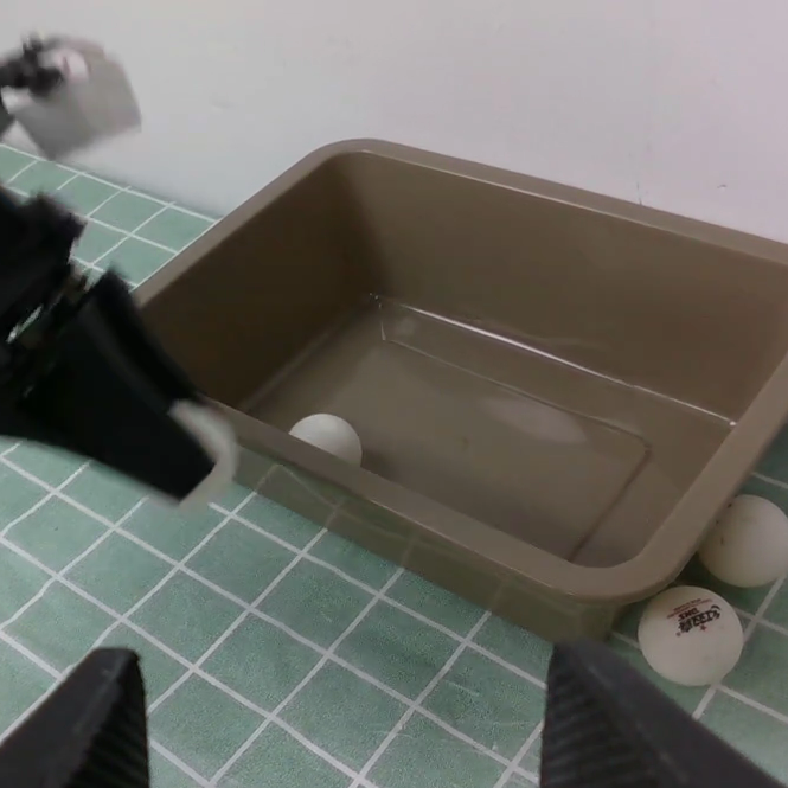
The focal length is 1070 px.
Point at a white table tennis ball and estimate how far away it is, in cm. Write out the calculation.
Pixel: (691, 623)
Endpoints: (690, 587), (690, 685)
Size in pixels = 685 - 587 = 98 px
Physical size ~ 3.9 cm
Depth = focal length * physical size / size in pixels = 1070 * 3.9 / 98 = 42.6 cm
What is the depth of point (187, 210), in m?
0.778
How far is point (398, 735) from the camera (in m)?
0.452
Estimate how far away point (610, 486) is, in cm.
52.9
